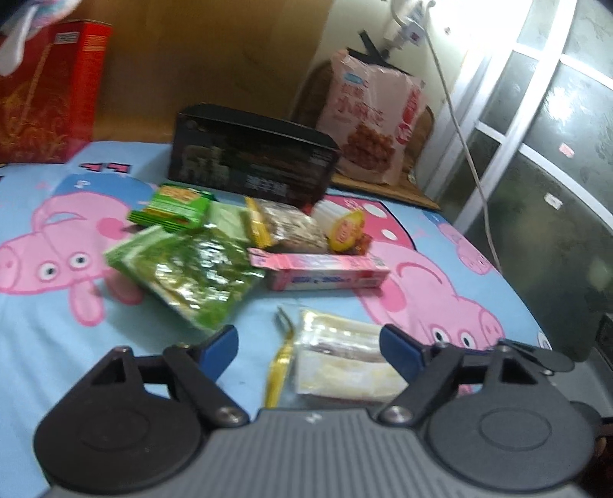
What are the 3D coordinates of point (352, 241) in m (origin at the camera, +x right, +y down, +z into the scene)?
(0.038, -0.021, 0.275)

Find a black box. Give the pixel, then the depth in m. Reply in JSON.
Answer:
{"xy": [253, 157], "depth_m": 0.308}

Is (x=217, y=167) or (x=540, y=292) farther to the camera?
(x=540, y=292)

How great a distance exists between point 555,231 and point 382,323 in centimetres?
49.0

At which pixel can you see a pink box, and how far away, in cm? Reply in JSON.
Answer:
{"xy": [326, 268], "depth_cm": 22.8}

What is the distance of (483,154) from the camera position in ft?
1.92

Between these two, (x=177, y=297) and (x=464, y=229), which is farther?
(x=464, y=229)

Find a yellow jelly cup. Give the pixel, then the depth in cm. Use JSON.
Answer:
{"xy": [345, 230], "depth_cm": 26.6}

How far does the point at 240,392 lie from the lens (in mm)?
150

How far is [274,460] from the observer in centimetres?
4.5

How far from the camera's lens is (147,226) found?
0.22 meters

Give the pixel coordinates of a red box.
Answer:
(46, 92)

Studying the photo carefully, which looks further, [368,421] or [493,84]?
[493,84]

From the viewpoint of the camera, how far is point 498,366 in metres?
0.07

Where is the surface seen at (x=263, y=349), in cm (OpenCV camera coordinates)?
(-3.3, 5.7, 17.9)

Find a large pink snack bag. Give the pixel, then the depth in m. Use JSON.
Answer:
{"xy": [376, 115], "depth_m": 0.464}

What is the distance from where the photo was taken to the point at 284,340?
0.19 metres

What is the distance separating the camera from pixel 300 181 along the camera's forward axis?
0.35m

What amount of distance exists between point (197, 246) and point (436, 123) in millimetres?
712

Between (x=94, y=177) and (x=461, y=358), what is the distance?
0.37 metres

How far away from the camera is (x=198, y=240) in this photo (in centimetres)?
18.8

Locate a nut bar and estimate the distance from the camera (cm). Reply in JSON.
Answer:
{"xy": [291, 226], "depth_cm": 24.3}

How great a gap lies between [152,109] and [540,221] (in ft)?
2.53
